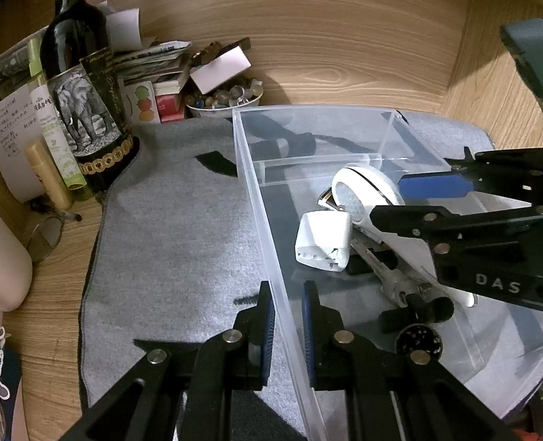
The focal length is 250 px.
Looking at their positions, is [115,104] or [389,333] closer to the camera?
[389,333]

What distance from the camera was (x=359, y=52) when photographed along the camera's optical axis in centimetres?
33.3

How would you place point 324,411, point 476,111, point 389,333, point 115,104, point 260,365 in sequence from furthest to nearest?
point 476,111, point 115,104, point 389,333, point 324,411, point 260,365

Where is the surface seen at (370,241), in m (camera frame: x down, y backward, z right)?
(0.016, -0.186, 0.079)

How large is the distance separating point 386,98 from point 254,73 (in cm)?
26.0

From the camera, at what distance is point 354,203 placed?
0.580 ft

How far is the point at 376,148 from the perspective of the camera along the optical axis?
24.4cm

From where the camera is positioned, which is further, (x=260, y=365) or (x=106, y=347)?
(x=106, y=347)

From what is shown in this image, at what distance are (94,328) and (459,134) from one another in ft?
1.850

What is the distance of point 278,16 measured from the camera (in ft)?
0.902

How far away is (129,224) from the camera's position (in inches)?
8.13

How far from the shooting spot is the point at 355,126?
0.219 metres

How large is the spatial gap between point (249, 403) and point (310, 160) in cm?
21.8

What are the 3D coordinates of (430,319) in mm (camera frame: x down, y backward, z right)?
(68, -136, 109)

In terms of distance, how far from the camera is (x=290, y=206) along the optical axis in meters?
0.224

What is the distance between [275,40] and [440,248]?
0.368 meters

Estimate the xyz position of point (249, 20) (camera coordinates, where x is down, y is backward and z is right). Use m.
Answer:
(-0.293, -0.274, -0.040)

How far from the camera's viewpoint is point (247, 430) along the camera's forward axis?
4.24 inches

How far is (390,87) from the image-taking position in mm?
390

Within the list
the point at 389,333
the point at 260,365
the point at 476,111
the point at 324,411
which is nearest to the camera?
the point at 260,365

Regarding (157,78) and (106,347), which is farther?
(157,78)

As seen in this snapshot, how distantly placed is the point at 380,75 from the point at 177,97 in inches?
13.89

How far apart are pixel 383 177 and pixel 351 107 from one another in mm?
80
